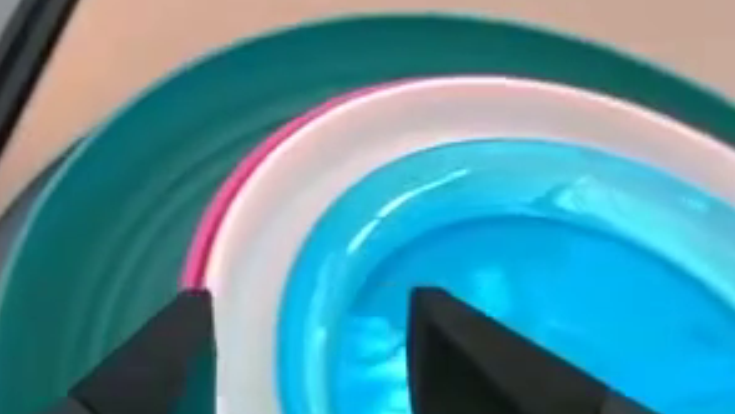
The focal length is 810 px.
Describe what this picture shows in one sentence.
Dark gripper fingers are over a stack of round plates or dishes in teal, pink, pale pink and bright blue, resting on a tan surface.
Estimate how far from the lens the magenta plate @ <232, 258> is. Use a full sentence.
In this image, the depth of the magenta plate @ <232, 258> is roughly 7.6in.
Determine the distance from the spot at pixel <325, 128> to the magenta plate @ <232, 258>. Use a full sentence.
The actual distance between the spot at pixel <325, 128> and the magenta plate @ <232, 258> is close to 2.1in.
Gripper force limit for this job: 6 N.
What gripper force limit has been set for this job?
6 N
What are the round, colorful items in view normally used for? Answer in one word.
Serving
